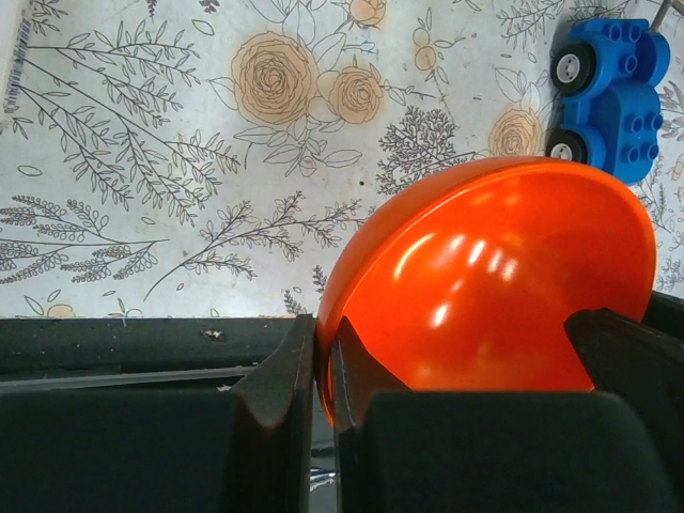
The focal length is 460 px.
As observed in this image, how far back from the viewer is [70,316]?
0.194m

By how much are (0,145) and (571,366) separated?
229mm

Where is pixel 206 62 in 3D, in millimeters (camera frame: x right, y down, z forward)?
(-57, -81, 192)

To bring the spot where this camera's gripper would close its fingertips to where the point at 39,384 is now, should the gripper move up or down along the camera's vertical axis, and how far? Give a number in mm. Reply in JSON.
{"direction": "down", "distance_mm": 37}

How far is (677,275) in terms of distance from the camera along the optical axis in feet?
1.229

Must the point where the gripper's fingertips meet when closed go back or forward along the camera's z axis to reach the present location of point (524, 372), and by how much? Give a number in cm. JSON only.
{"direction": "forward", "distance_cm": 2.6}

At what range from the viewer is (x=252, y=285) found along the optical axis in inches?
8.89

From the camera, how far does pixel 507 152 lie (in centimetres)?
27.0

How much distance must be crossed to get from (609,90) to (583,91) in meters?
0.013

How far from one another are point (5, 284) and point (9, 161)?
50 mm

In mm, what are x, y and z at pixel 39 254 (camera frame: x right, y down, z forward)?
(-124, -1, 184)

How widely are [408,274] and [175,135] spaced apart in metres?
0.115

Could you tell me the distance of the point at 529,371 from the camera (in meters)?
0.174

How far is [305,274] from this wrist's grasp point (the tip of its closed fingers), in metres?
0.089

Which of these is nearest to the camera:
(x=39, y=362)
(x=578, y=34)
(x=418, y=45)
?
(x=39, y=362)

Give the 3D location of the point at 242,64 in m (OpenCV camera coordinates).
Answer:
(-0.043, -0.083, 0.198)

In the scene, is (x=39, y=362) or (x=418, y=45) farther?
(x=418, y=45)

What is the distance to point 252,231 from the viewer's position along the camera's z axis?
21.9 centimetres

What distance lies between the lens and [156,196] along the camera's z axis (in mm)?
197

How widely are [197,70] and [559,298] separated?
170mm

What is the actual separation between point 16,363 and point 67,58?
0.429 feet

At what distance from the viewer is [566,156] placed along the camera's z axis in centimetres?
27.1

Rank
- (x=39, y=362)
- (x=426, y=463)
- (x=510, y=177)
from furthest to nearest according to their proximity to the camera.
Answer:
1. (x=39, y=362)
2. (x=510, y=177)
3. (x=426, y=463)

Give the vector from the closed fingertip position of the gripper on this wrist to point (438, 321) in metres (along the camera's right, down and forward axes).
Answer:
(0.041, 0.004, 0.023)

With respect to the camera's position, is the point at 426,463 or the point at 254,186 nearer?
the point at 426,463

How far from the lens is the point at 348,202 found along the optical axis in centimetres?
23.6

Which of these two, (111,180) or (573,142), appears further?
(573,142)
